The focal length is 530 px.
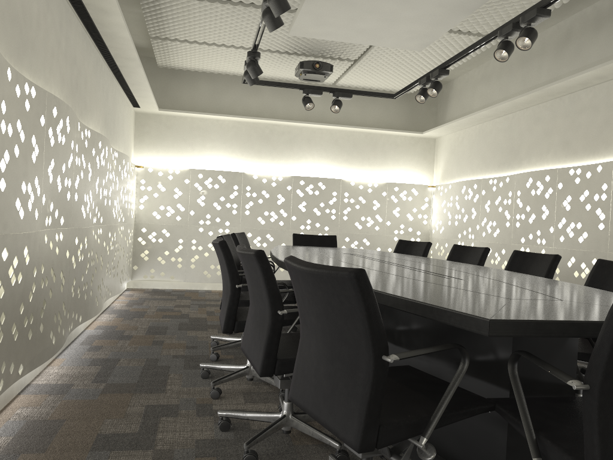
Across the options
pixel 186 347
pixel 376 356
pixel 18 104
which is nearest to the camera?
pixel 376 356

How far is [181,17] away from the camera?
14.3 ft

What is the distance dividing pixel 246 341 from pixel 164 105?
184 inches

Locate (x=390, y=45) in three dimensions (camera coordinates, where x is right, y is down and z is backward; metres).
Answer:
(0.60, -1.32, -3.80)

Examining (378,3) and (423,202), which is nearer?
(378,3)

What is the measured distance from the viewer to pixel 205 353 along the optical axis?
3367 mm

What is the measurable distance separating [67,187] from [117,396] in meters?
1.21

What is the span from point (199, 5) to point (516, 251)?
9.66 ft

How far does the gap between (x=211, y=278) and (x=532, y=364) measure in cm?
490

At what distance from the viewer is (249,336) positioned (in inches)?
81.0

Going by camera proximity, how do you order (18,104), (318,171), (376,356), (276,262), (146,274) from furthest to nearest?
(318,171) → (146,274) → (276,262) → (18,104) → (376,356)

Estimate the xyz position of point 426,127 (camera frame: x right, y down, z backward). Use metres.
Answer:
(1.54, -1.31, -6.80)

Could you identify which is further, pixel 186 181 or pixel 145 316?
pixel 186 181

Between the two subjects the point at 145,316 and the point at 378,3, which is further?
the point at 145,316

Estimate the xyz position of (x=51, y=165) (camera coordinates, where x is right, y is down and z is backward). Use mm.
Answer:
(-1355, -346, -2825)

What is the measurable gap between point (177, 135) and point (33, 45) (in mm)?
3765

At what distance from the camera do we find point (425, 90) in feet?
14.1

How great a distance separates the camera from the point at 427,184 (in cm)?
682

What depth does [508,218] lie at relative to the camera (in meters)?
5.13

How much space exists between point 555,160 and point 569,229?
0.61 m

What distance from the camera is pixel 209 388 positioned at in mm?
2672

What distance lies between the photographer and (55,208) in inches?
109

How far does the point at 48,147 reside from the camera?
253 cm
